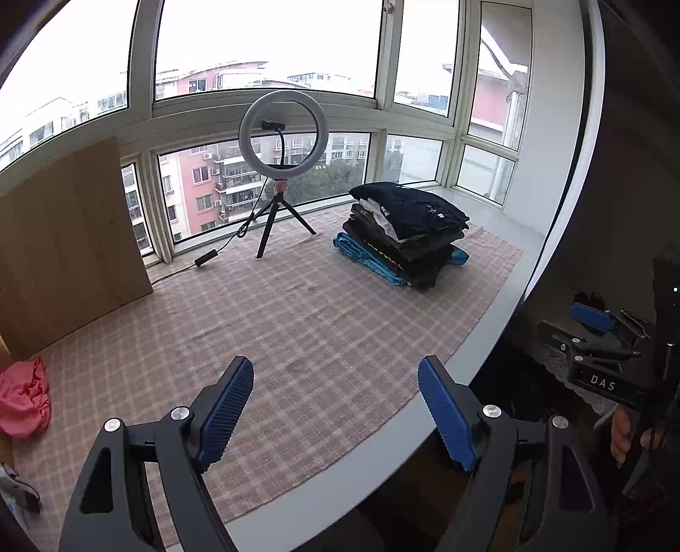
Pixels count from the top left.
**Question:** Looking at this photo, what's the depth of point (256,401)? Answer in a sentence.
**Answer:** Along the camera's viewing axis, point (256,401) is 386 mm out.

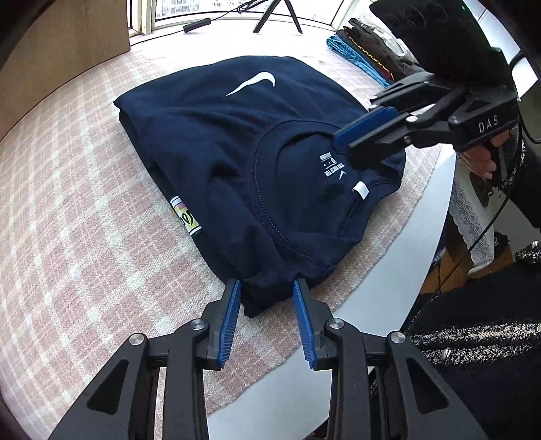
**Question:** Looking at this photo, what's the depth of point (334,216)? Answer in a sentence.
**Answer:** Along the camera's viewing axis, point (334,216) is 159 mm out.

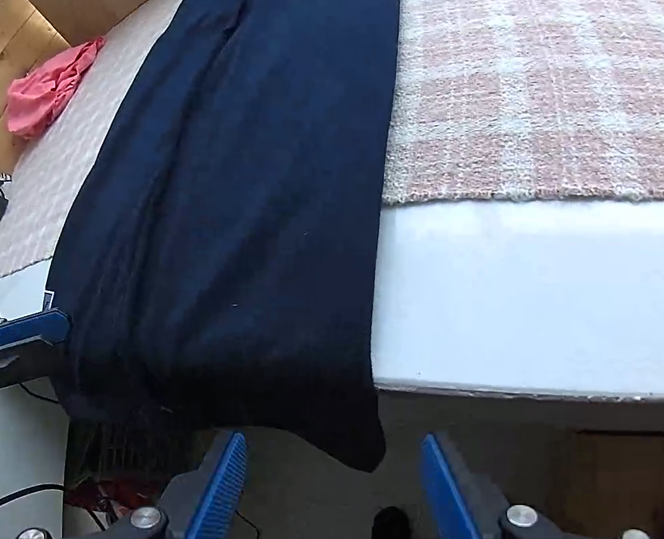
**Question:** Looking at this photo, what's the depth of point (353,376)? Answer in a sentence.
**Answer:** Along the camera's viewing axis, point (353,376) is 132 mm out.

